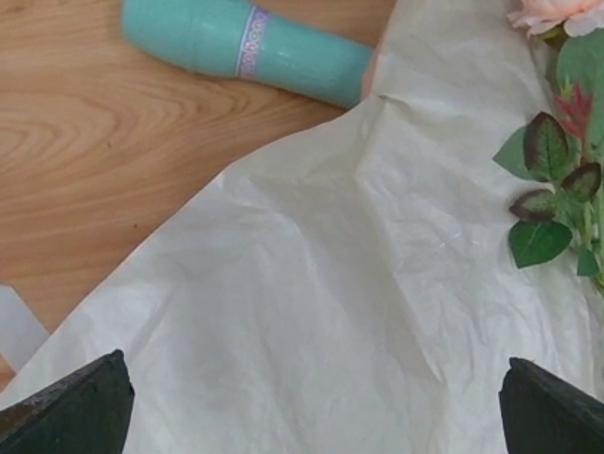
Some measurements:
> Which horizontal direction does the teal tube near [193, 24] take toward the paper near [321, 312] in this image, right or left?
Right
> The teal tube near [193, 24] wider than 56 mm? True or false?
False
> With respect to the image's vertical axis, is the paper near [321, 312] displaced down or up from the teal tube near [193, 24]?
Down
